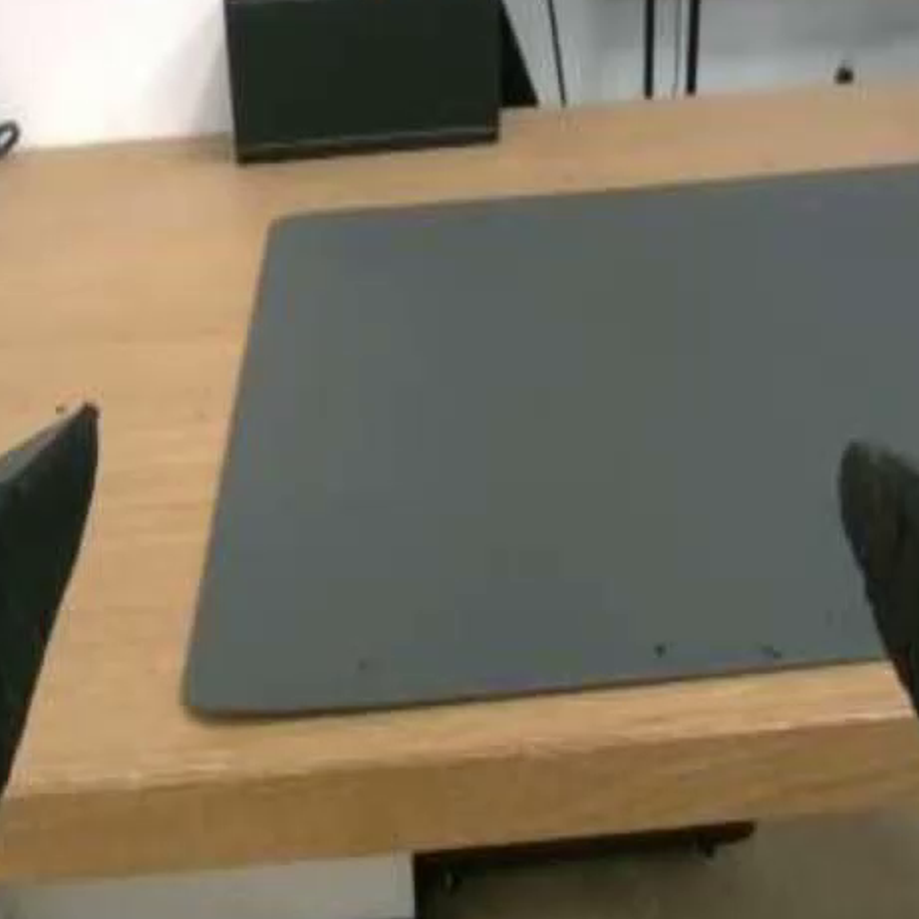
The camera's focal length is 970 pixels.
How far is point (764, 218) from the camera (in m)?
0.532
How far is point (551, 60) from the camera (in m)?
2.943
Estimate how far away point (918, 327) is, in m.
0.408
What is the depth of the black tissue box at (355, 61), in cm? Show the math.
Actual size ≈ 19.7 cm
Opposite edges: (230, 71), (499, 51)
Size in the image = √((499 − 230)² + (71 − 51)²) = 270 px
Depth = focal length × actual size / size in the image = 970 × 19.7 / 270 = 70.8 cm
